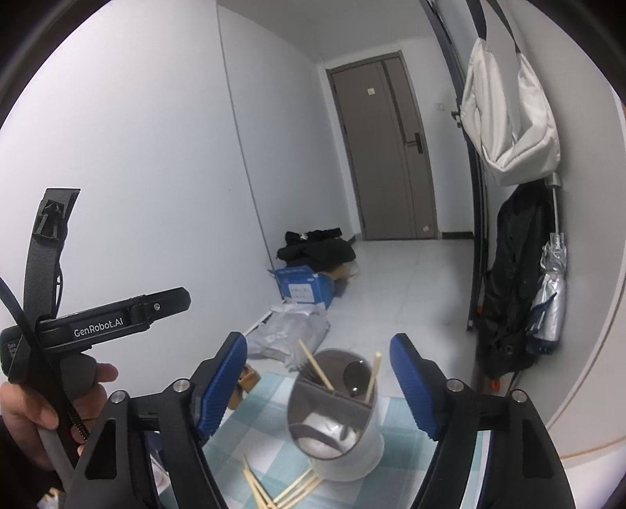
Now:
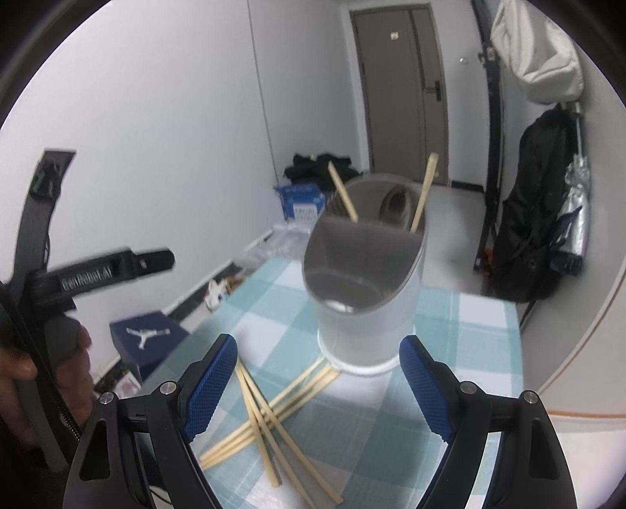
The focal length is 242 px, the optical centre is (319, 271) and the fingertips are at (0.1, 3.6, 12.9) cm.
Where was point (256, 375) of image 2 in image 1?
[262, 480]
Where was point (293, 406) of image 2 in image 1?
[291, 502]
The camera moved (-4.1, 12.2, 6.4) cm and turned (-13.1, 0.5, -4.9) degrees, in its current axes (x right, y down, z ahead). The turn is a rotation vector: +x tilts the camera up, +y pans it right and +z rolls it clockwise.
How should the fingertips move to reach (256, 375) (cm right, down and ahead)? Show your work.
In image 1: (262, 480)
Lens distortion: too large to triangulate
Depth by eye ≈ 26.1 cm
Right of the camera ≈ -7.5 cm
Down from the camera ≈ 12.3 cm
Offset = (right, down, depth) − fingertips = (-7.5, 12.3, 26.1) − (0.1, 3.6, 12.9) = (-7.6, 8.7, 13.2) cm
Between the fingers? no
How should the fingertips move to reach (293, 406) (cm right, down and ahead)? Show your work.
In image 1: (291, 502)
Lens distortion: too large to triangulate
Depth by eye ≈ 22.3 cm
Right of the camera ≈ -2.8 cm
Down from the camera ≈ 14.0 cm
Offset = (right, down, depth) − fingertips = (-2.8, 14.0, 22.3) − (0.1, 3.6, 12.9) = (-2.9, 10.4, 9.4) cm
Between the fingers? no
